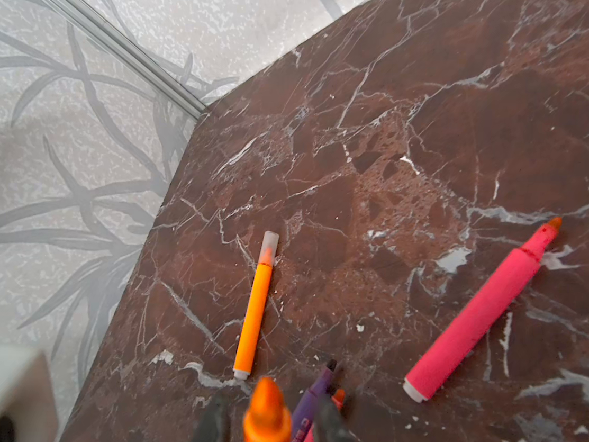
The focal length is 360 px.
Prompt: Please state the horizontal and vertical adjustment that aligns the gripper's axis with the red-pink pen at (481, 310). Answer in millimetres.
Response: 121 millimetres right and 49 millimetres down

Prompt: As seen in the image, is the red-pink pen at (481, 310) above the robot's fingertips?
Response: yes

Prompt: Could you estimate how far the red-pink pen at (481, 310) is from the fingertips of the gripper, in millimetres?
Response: 159 millimetres

